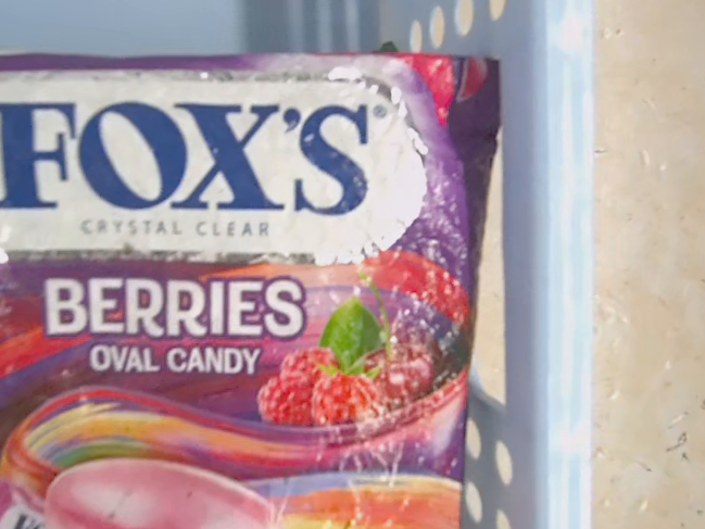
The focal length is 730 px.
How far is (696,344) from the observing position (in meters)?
0.24

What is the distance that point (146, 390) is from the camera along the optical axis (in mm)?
141

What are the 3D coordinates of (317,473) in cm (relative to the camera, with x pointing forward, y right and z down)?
(14.6, -0.8, 4.0)

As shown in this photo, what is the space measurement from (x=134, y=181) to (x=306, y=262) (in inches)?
1.44

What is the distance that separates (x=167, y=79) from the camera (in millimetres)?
137

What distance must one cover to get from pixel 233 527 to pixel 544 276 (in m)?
0.08

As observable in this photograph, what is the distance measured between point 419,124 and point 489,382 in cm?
5.8

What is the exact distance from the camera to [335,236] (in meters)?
0.14

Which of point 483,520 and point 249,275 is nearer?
point 249,275

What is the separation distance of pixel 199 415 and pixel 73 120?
0.06 m

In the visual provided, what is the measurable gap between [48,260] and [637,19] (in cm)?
17.6

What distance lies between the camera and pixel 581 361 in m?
0.14

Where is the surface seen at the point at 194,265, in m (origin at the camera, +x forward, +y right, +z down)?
(0.139, -0.031, 0.001)

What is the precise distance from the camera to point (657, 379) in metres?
0.24

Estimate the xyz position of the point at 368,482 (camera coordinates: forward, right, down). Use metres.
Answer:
(0.150, 0.002, 0.042)

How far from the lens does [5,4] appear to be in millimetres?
185

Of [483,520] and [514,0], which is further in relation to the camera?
[483,520]

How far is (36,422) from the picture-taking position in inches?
5.45

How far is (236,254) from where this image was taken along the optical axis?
0.14 meters

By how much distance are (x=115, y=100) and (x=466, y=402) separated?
91 mm
